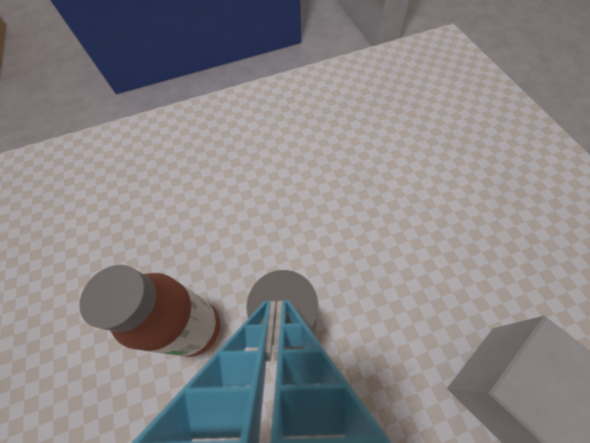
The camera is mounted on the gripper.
Quick one: depth of the spot at <497, 363>, in cm? Round it.

18 centimetres

please estimate depth for the cylinder at pixel <286, 290>
I need it in cm. Round it.

16 centimetres

Would the spot at <62, 94> be more than 200 centimetres from the camera in this shot? Yes or no?

no

Tell me the distance from the viewpoint to the block at pixel <528, 384>. I need it in cm. Round it.

16 centimetres

please estimate depth for the bottle at pixel <149, 312>
I need it in cm. Round it.

15 centimetres

